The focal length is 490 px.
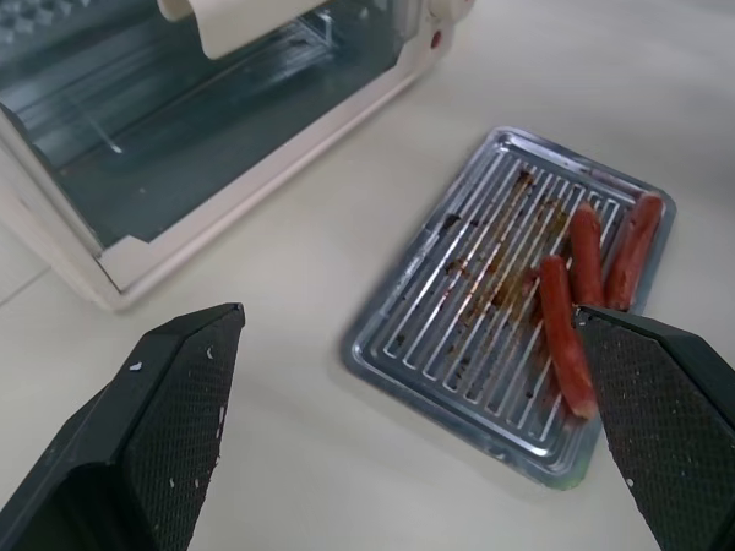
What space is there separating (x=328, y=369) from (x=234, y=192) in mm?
116

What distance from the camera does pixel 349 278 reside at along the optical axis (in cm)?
28.5

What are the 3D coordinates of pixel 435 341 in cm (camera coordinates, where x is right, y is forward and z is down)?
(3.7, 26.4, 3.6)

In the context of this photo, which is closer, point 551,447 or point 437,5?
point 551,447

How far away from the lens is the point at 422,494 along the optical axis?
0.732 feet

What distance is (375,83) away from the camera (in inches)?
12.82

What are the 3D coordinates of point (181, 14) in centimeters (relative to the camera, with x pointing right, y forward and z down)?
(-6.5, 16.7, -9.2)

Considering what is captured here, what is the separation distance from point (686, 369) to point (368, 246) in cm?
23.5

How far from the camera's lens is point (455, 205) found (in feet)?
1.036

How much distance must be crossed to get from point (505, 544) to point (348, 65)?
1.033 ft

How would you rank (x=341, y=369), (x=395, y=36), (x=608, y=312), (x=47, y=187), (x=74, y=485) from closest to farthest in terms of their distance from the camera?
(x=74, y=485) < (x=608, y=312) < (x=47, y=187) < (x=341, y=369) < (x=395, y=36)

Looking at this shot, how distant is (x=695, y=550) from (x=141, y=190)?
0.902 ft

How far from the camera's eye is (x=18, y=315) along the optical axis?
0.267 metres

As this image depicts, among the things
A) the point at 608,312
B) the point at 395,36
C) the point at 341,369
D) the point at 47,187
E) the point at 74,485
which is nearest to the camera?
the point at 74,485

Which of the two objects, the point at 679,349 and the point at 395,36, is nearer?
the point at 679,349

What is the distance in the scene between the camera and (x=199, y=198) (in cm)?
27.9

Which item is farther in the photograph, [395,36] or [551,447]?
[395,36]

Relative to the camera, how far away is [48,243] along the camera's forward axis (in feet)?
0.695

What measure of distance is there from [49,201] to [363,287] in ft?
0.522

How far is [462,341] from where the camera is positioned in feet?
0.868

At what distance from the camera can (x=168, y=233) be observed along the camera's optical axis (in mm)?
260

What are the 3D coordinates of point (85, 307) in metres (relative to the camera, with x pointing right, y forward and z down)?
(-0.161, 0.271, 0.019)

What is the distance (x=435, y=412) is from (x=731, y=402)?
0.615 ft
